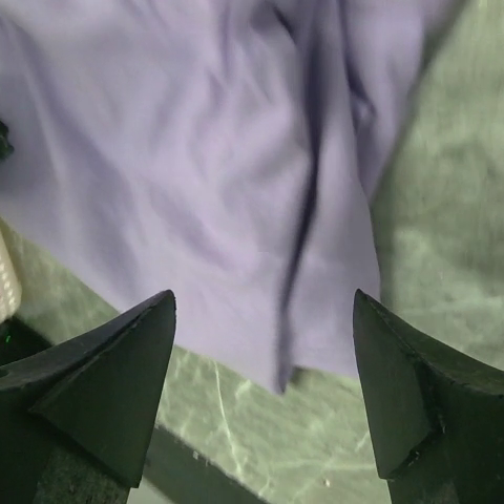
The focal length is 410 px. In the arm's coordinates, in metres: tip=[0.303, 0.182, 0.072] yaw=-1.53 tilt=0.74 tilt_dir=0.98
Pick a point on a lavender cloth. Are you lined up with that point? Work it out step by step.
Lavender cloth: at (188, 133)
Going straight down, the gripper lands at: (310, 266)
Gap right in the image ≈ -0.070 m
Gap up in the image ≈ 0.046 m
Image right, in the arm's axes = (cos(yaw), sin(yaw)) = (cos(-1.53), sin(-1.53)) = (0.041, -0.999)
Image up, in the arm's axes = (-sin(yaw), cos(yaw)) = (0.999, 0.041)
Move = gap right × image right + gap up × image up = -0.070 × (0.041, -0.999) + 0.046 × (0.999, 0.041) = (0.043, 0.072) m
Goal = tip + move = (0.303, 0.182) + (0.043, 0.072) = (0.346, 0.254) m
Distance to move = √(0.043² + 0.072²) = 0.084 m
Lined up (within 0.02 m)? 0.084 ≥ 0.02, so no
